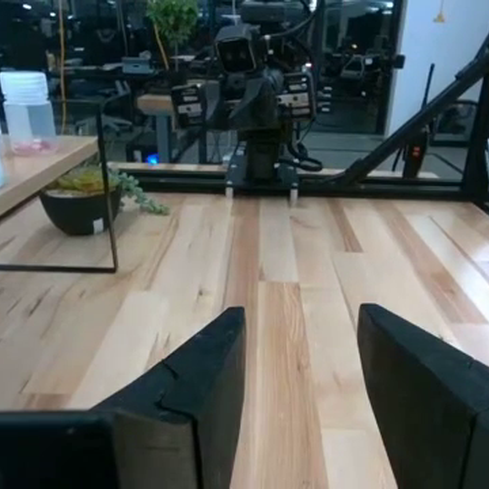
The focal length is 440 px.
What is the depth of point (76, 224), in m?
0.563
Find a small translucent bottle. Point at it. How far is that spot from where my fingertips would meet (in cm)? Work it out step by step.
Where the fingertips would meet: pixel (301, 326), depth ≈ 11.0 cm
Small translucent bottle: pixel (31, 133), depth ≈ 37.7 cm
Ahead = object depth − fingertip depth = 37.7 − 11.0 = 26.7 cm
Right of the fingertips ≈ -20.8 cm
Down from the fingertips ≈ -11.9 cm
Straight-line distance = √(ahead² + right² + down²) = √(26.7² + (-20.8)² + (-11.9)²) = 35.9 cm
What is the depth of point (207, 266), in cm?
50.9
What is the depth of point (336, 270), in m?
0.513
